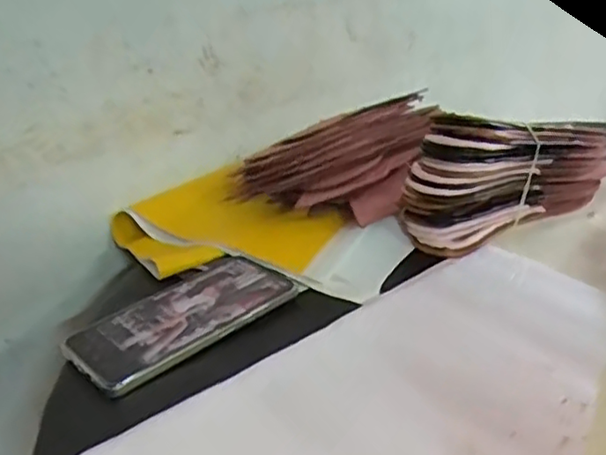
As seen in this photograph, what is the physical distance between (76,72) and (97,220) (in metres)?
0.145

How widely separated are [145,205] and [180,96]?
116mm

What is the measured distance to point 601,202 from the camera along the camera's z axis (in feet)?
2.109

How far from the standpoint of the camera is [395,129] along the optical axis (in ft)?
2.190

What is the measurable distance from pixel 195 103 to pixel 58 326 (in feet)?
0.843

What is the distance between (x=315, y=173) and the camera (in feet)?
2.033

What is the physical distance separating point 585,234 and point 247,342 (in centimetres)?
32.7

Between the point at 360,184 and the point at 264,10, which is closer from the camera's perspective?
the point at 360,184

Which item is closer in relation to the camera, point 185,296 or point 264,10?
point 185,296

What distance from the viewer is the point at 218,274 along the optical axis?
0.521 metres

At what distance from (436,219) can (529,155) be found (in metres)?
0.101

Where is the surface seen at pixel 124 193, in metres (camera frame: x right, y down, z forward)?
(-0.178, -0.034, 0.649)

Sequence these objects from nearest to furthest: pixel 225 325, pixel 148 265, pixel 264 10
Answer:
1. pixel 225 325
2. pixel 148 265
3. pixel 264 10

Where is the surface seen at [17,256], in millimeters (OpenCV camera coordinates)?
(-256, 26, 580)

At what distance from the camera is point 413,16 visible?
2.882ft

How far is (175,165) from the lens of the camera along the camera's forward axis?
68.2cm

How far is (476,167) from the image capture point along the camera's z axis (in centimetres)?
54.7

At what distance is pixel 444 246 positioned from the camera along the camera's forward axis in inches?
22.15

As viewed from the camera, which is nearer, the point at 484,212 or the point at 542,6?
the point at 484,212

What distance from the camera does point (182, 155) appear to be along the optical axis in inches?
27.02

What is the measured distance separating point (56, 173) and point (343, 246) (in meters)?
0.266

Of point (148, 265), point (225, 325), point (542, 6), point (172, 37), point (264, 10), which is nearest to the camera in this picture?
point (225, 325)

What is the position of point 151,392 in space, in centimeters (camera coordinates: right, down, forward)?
(-9.9, 10.8, 42.3)
